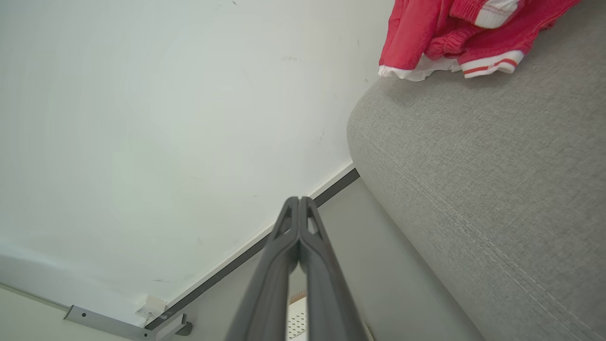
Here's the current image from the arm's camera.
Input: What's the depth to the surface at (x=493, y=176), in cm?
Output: 18.2 centimeters
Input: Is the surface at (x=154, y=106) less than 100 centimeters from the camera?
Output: yep
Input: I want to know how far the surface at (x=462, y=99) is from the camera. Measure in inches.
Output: 9.2 inches
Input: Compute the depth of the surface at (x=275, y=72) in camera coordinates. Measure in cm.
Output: 59.1 centimeters
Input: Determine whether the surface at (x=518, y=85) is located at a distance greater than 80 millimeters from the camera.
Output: yep
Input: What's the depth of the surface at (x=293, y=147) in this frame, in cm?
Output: 71.2 centimeters
